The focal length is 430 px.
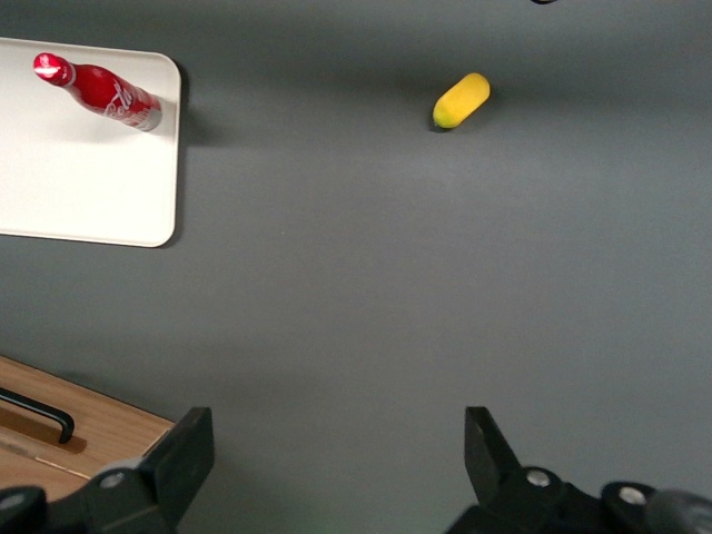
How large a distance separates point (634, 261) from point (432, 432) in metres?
0.396

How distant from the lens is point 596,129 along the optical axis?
1.994 ft

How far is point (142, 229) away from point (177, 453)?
576 mm

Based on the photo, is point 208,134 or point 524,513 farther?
point 208,134

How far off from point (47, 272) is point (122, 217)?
142mm

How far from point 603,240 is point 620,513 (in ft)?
2.061

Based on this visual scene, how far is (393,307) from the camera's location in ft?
2.079

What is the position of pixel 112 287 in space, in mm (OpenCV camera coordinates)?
(-365, 30, 626)

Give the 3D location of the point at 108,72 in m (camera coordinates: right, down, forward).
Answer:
(-0.287, -0.221, 0.482)

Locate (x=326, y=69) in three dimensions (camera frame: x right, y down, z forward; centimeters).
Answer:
(-4.8, -27.5, 59.3)

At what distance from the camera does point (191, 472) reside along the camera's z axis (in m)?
0.123

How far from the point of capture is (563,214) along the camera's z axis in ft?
2.037

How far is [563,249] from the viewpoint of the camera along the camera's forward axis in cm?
62.7

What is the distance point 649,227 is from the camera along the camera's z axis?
625 mm

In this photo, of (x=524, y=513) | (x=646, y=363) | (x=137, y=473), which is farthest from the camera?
(x=646, y=363)

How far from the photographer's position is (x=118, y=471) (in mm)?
101

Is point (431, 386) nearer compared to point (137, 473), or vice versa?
point (137, 473)

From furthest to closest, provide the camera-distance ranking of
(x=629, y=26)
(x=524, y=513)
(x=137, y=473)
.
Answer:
(x=629, y=26)
(x=137, y=473)
(x=524, y=513)

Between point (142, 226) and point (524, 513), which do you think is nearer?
point (524, 513)

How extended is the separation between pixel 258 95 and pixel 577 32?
1.490ft

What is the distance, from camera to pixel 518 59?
1.953 ft

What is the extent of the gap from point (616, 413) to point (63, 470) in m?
0.754

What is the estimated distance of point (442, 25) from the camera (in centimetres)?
58.9
